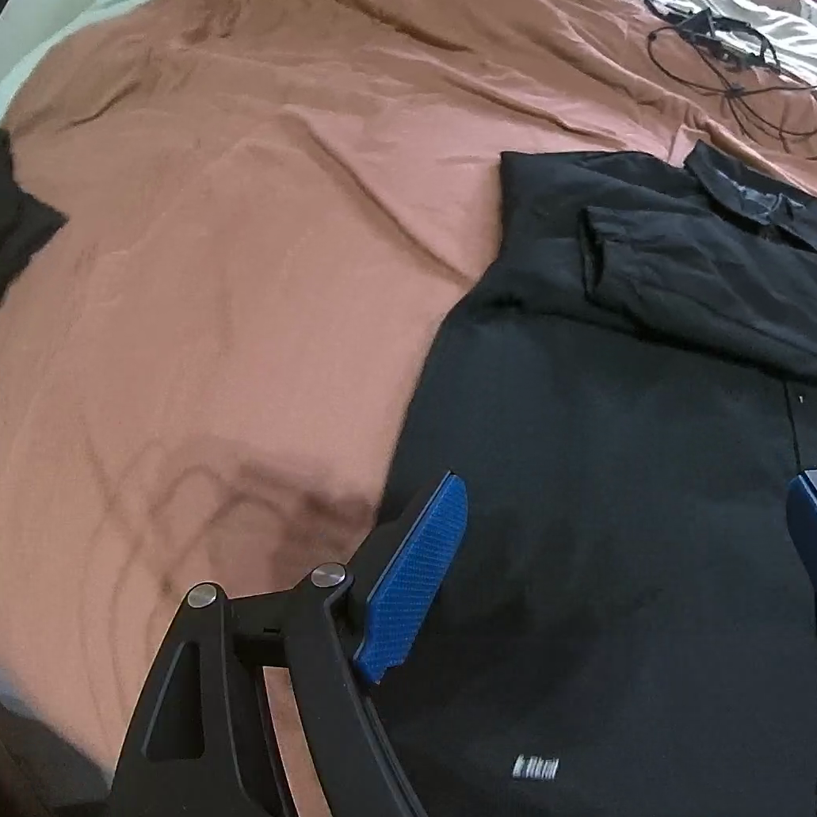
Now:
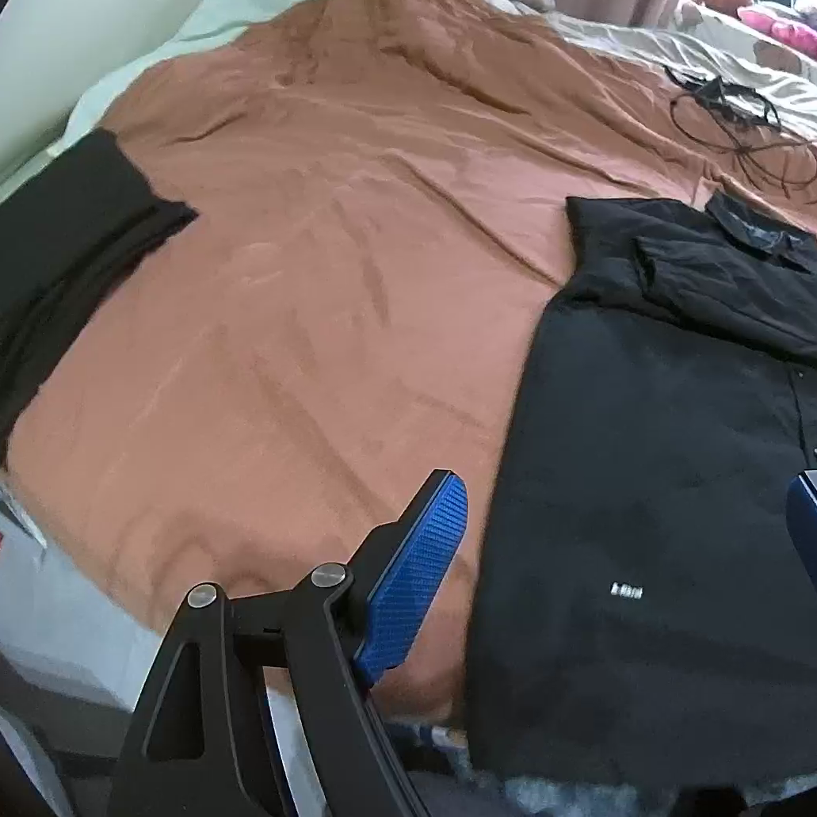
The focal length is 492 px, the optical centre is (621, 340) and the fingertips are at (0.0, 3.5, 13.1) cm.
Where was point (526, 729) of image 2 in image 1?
out of view
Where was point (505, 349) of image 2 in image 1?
[382, 388]
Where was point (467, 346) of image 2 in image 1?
[332, 386]
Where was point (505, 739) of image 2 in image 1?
out of view
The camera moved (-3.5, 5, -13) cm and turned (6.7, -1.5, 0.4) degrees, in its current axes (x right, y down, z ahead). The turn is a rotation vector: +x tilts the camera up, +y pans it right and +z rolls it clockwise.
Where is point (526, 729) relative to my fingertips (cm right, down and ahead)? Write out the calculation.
In image 1: out of view, so can't triangulate
Depth ≈ 17.9 cm
Right of the camera ≈ -4.6 cm
Down from the camera ≈ 18.8 cm
From the fingertips = (right, down, depth) - fingertips = (-4.6, 18.8, 17.9) - (0.0, 3.5, 13.1) = (-4.6, 15.3, 4.8) cm
If I closed now, would that point be between the fingertips? no
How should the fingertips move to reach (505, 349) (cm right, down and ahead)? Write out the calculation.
In image 1: (382, 388)
Lens distortion: too large to triangulate
Depth ≈ 37.7 cm
Right of the camera ≈ -9.1 cm
Down from the camera ≈ 0.7 cm
From the fingertips = (right, down, depth) - fingertips = (-9.1, 0.7, 37.7) - (0.0, 3.5, 13.1) = (-9.1, -2.8, 24.6) cm
If I closed now, would that point be between the fingertips? no
